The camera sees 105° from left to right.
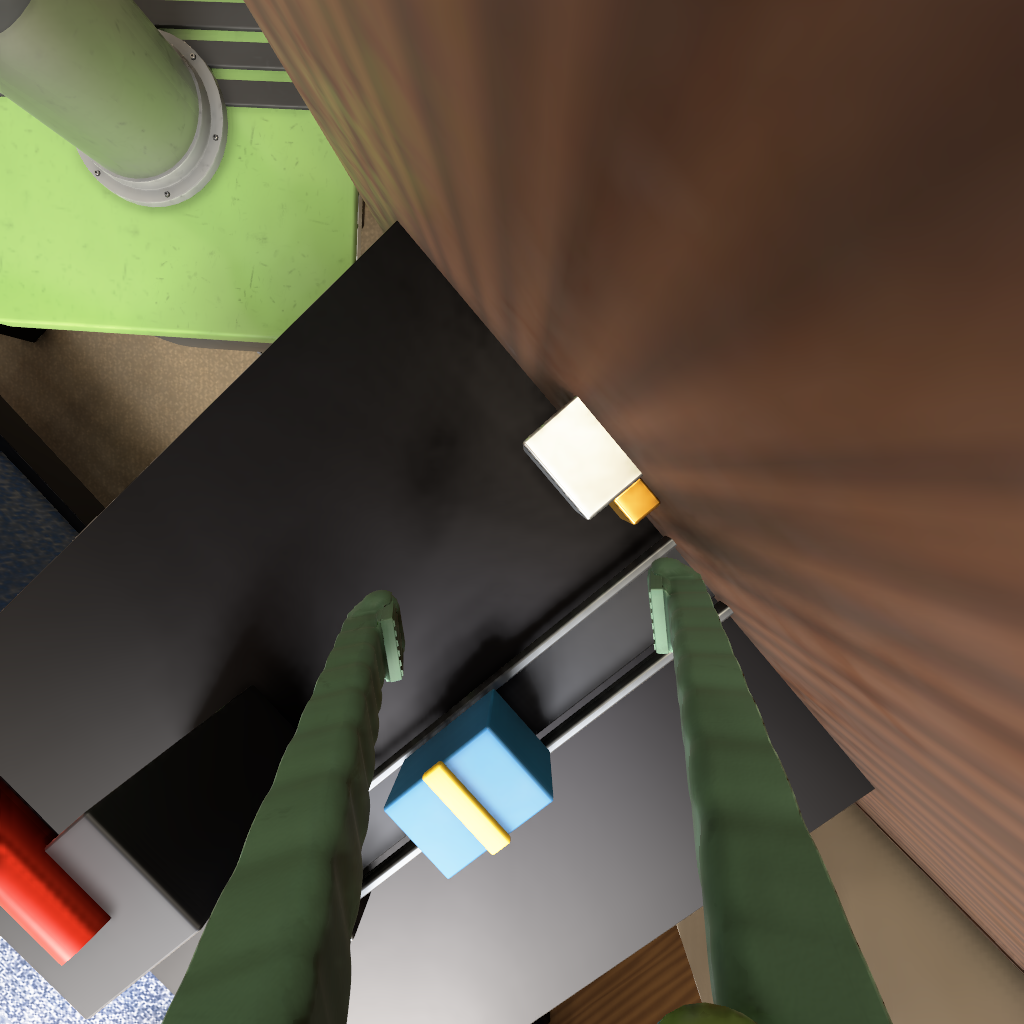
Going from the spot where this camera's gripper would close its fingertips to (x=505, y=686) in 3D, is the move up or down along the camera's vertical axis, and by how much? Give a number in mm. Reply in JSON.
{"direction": "down", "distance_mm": 78}

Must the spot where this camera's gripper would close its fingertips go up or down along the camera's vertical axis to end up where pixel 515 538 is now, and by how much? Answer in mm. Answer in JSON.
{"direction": "up", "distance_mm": 36}

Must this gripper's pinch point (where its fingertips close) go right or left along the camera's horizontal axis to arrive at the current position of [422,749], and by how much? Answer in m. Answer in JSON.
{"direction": "left", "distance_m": 0.072}

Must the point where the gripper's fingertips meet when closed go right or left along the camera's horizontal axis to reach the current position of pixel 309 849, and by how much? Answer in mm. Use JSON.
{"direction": "left", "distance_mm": 45}

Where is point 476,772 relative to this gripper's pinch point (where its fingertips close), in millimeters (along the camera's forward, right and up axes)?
(14, -29, -106)

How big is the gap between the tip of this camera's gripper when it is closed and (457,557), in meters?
0.09

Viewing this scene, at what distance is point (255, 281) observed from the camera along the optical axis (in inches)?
19.69

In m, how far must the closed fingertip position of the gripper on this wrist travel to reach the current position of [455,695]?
0.13

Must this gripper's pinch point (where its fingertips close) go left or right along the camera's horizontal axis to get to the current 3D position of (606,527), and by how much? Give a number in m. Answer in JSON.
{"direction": "right", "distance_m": 0.064}

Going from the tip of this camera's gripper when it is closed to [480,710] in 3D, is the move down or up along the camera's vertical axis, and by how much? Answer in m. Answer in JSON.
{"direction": "down", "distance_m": 0.080}

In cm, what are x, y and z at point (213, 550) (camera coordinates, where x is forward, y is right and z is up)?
(30.4, -23.4, -3.0)

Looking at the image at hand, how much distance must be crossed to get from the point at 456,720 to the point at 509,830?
73 millimetres

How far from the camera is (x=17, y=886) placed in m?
0.19

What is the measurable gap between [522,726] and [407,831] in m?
0.09

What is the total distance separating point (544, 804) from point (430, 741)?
9.0 cm

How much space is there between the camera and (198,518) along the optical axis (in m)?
0.30

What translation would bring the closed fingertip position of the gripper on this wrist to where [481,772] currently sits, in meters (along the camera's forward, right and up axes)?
(0.014, -0.026, -0.106)

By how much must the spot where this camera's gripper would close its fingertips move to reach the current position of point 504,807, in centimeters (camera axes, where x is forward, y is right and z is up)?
(1.5, -1.2, -12.9)

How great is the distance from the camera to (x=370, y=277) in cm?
27.8

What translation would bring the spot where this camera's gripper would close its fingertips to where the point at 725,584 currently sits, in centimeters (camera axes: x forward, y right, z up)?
(0.2, 11.9, 1.3)
